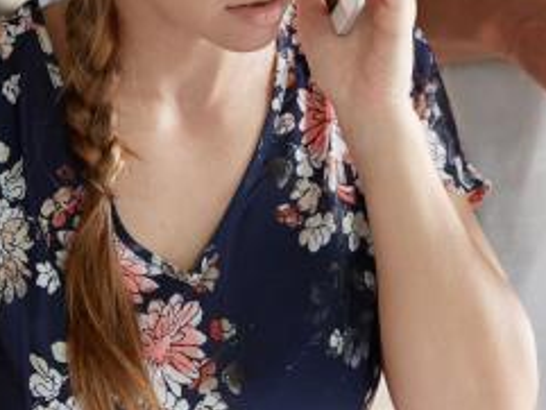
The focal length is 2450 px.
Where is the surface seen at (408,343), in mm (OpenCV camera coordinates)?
(98, 100, 1762)

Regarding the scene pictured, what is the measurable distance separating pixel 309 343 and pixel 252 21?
255mm

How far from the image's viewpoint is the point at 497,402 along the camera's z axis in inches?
69.6

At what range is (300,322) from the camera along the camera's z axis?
5.86 ft

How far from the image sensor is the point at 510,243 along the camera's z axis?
6.61 ft

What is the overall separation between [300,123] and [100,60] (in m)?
0.18

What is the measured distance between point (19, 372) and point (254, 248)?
194 millimetres

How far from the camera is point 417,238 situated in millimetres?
1742

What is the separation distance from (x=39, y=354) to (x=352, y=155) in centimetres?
27

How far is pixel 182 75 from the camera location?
1.81 metres

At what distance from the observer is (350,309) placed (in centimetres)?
181

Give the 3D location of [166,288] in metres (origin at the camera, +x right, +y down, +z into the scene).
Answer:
(-0.08, 0.06, 1.77)

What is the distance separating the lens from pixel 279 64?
1.85 meters

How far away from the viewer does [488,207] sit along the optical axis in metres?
2.03

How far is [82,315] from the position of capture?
1.73 m

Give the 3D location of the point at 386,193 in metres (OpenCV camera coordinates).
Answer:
(0.08, -0.01, 1.74)
